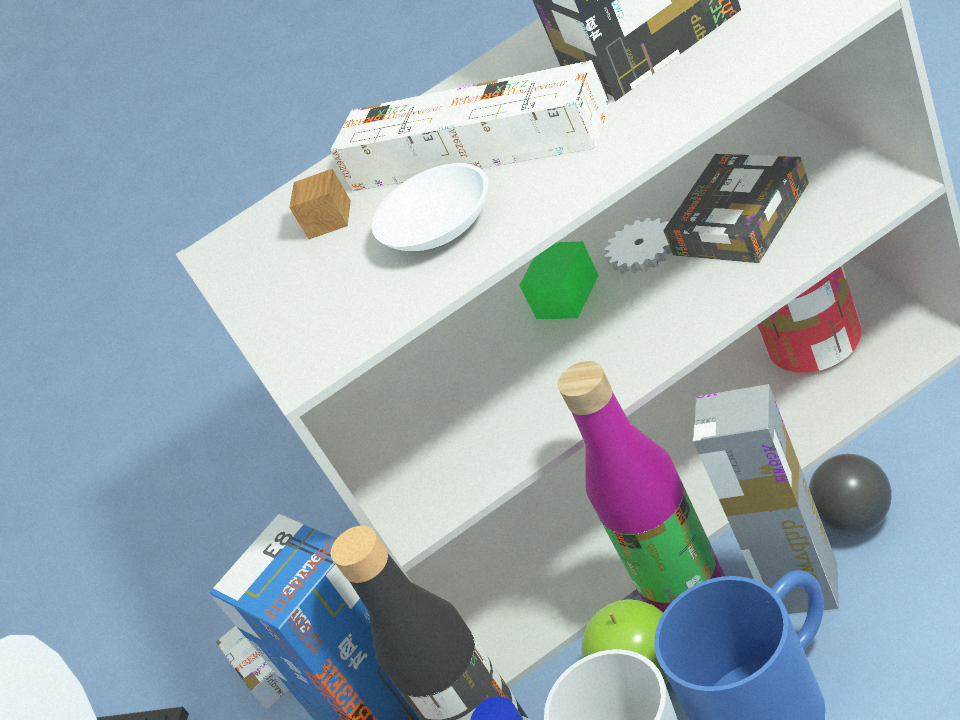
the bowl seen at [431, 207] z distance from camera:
93.7cm
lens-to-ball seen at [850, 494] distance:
97.3cm
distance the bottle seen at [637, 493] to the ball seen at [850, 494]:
16.2cm
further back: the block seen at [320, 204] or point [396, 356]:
Point [396, 356]
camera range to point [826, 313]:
108.8cm
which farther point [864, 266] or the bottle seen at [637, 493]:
Point [864, 266]
